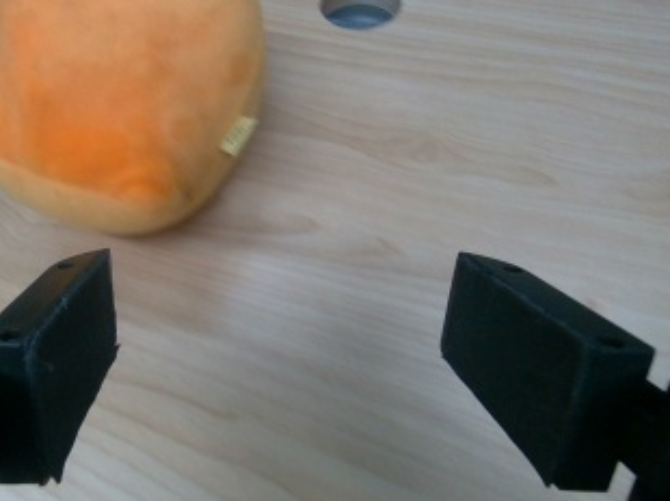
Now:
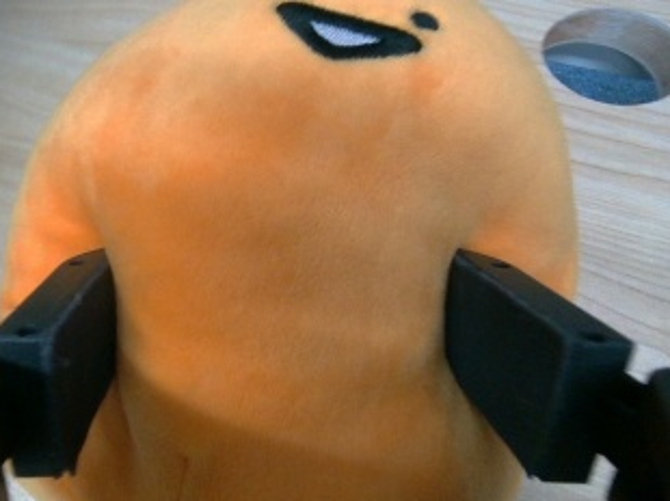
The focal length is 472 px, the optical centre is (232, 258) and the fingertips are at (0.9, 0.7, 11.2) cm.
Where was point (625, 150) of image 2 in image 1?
[355, 52]
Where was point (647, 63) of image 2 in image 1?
[389, 10]
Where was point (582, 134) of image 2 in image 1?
[331, 46]
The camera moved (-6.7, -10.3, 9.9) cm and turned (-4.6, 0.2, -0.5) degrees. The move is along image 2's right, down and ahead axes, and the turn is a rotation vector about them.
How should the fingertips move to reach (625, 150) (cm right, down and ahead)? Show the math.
Match in image 1: (355, 52)
Lens distortion: small
With the camera's turn undone = (355, 52) rotated by (4.6, -0.2, 0.5) degrees = (360, 7)
Shift in x = 360 - 625 = -265 px
Pixels from centre = 360 - 232 = 128 px
Depth = (focal length * move right - pixels from centre * move ahead) / shift = (472 * (-6.7) - 128 * 9.9) / (-265) = (-3162.4 - 1267.2) / (-265) = -4429.6 / (-265) = 16.7 cm
Right of the camera ~ 14.1 cm
Down from the camera ~ -3.9 cm
Offset = (right, down, depth) - fingertips = (14.1, -3.9, 16.7) - (0.9, 0.7, 11.2) = (13.2, -4.6, 5.5) cm
Between the fingers? no
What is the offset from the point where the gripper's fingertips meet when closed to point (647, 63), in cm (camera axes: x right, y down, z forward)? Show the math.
Match in image 1: (389, 10)
Lens distortion: small
With the camera's turn undone = (389, 10) rotated by (4.6, -0.2, 0.5) degrees = (397, -39)
Shift in x = 397 - 647 = -250 px
Pixels from centre = 397 - 232 = 165 px
Depth = (focal length * move right - pixels from centre * move ahead) / shift = (472 * (-6.7) - 165 * 9.9) / (-250) = (-3162.4 - 1633.5) / (-250) = -4795.9 / (-250) = 19.2 cm
Right of the camera = (x - centre x) * depth / focal length = (647 - 232) * 19.2 / 472 = 16.9 cm
Down from the camera = (y - centre y) * depth / focal length = (63 - 258) * 19.2 / 472 = -7.9 cm
Offset = (right, down, depth) - fingertips = (16.9, -7.9, 19.2) - (0.9, 0.7, 11.2) = (16.0, -8.6, 8.0) cm
Between the fingers? no
